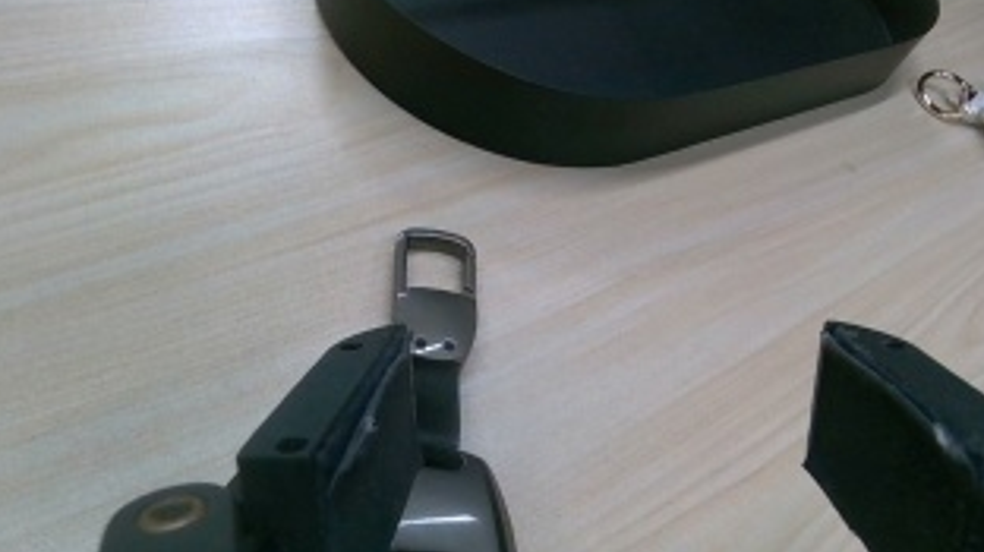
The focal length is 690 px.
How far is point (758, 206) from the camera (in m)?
0.243
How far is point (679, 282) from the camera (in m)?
0.211
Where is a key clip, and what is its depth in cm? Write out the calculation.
Pixel: (433, 310)
Edges: (395, 294), (474, 294)
Span in the image = 474 - 395 = 79 px
Real span: about 2.0 cm
Depth = focal length * real span / span in the image = 690 * 2.0 / 79 = 17.5 cm
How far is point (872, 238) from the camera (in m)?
0.254
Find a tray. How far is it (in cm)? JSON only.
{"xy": [575, 55], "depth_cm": 25.3}
